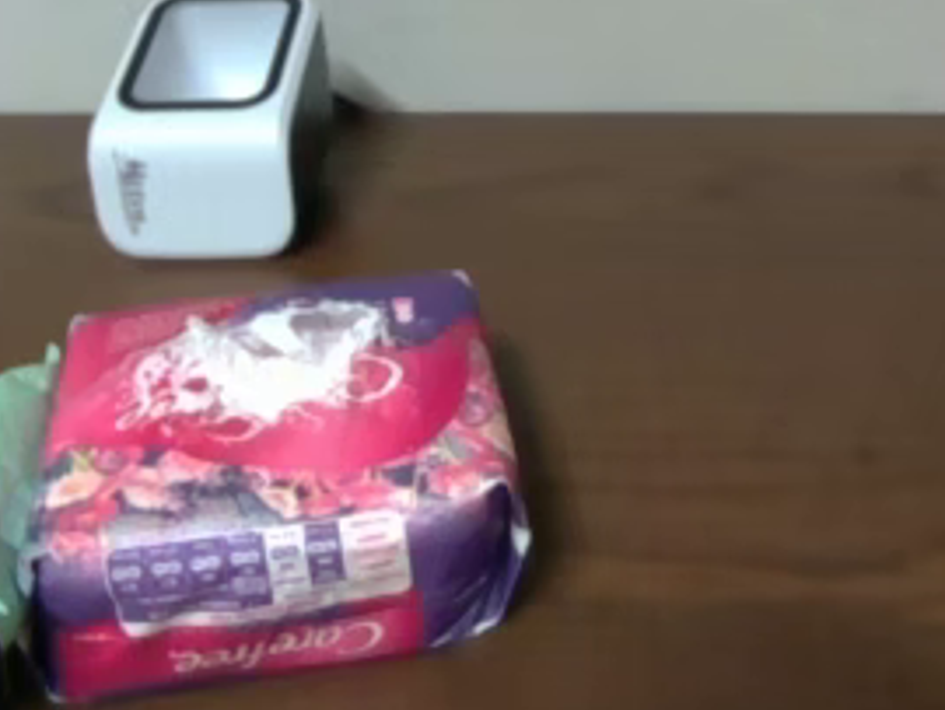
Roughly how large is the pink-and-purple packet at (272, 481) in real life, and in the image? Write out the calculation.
Real span ≈ 12.0 cm
Edge pixels: (35, 515), (510, 447)
Span in the image = √((510 - 35)² + (515 - 447)²) = 480 px
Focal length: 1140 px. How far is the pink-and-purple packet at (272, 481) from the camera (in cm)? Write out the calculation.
Distance = focal length · real span / span in the image = 1140 · 12.0 / 480 = 28.5 cm
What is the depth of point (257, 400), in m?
0.309
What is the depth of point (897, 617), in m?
0.311
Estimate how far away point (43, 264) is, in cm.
50.1
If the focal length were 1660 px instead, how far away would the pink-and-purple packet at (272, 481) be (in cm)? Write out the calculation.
Distance = focal length · real span / span in the image = 1660 · 12.0 / 480 = 41.5 cm
